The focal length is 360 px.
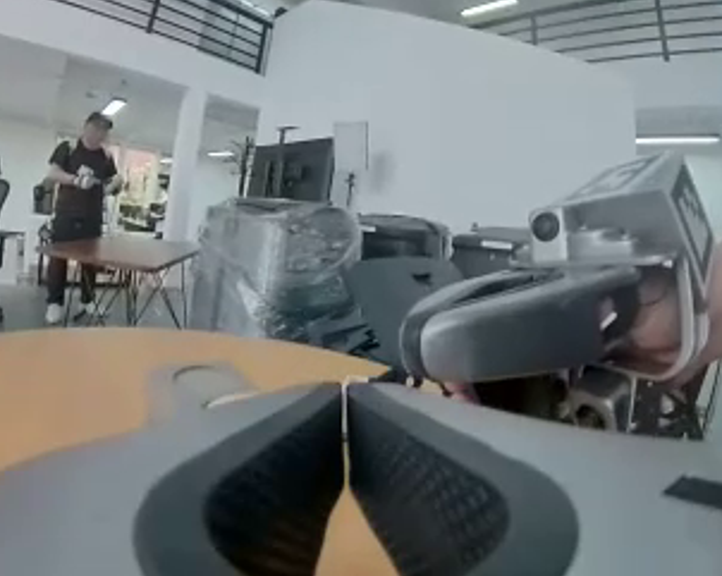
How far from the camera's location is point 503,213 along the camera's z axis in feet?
9.902

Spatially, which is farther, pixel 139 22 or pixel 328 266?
pixel 139 22

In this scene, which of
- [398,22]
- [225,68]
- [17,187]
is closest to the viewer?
[398,22]

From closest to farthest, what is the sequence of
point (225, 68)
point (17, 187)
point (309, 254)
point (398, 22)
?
1. point (309, 254)
2. point (398, 22)
3. point (225, 68)
4. point (17, 187)

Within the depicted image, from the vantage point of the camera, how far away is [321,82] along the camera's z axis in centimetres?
434.5

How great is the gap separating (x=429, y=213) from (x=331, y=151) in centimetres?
128.4

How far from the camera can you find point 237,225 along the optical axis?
183.3 cm

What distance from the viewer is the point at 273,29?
5002mm

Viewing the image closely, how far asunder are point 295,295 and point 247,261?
12.04 inches

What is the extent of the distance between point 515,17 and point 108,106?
7377mm

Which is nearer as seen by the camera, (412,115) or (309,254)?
(309,254)

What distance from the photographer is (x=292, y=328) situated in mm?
1790

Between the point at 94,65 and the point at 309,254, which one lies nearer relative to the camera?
the point at 309,254

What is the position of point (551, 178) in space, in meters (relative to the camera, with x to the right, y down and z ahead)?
(1.603, -0.855, 2.707)

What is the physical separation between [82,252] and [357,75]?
3625 millimetres

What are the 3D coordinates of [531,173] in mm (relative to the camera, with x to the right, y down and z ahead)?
(1483, -929, 2808)

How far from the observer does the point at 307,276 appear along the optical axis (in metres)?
1.796

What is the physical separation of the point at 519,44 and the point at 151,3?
507.8cm

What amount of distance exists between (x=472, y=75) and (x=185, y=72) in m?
4.167

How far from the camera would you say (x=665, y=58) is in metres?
3.195

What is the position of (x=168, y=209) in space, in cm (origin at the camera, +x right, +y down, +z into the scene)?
(-298.2, -111.6, 503.3)

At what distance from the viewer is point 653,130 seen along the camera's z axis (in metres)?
4.136

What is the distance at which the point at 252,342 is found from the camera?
1.074m
